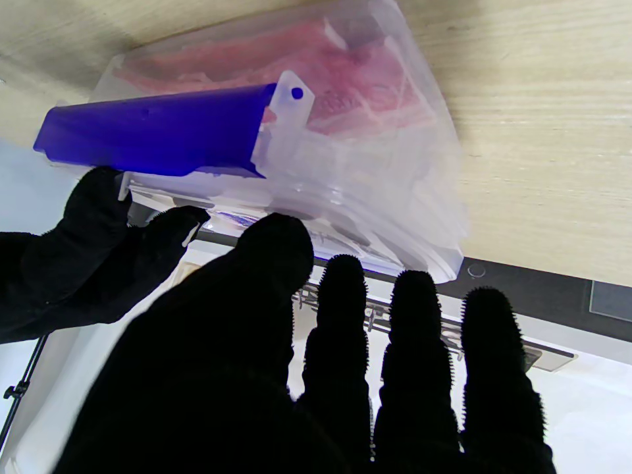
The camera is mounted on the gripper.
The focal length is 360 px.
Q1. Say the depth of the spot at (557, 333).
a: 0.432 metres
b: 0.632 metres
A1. a: 0.432 metres

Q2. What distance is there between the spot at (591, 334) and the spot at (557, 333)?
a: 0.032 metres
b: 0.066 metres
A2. a: 0.032 metres

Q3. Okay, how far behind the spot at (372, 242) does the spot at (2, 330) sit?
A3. 0.026 metres

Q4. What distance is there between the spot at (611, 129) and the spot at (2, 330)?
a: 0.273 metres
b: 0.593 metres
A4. a: 0.273 metres

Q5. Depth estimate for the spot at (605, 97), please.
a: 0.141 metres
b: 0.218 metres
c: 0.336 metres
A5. a: 0.141 metres

